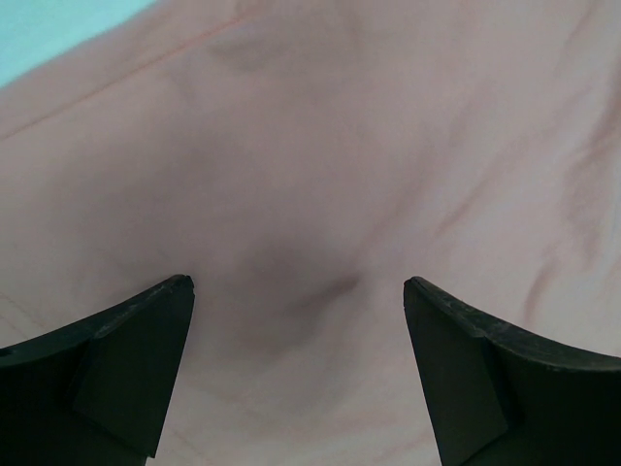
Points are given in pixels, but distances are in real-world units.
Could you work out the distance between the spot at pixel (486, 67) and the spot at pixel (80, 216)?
17.6 cm
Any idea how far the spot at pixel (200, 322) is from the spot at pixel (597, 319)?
21.7 cm
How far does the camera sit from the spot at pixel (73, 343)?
8.2 cm
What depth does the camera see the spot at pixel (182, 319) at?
13.8 cm
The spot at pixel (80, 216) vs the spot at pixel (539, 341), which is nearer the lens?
the spot at pixel (539, 341)
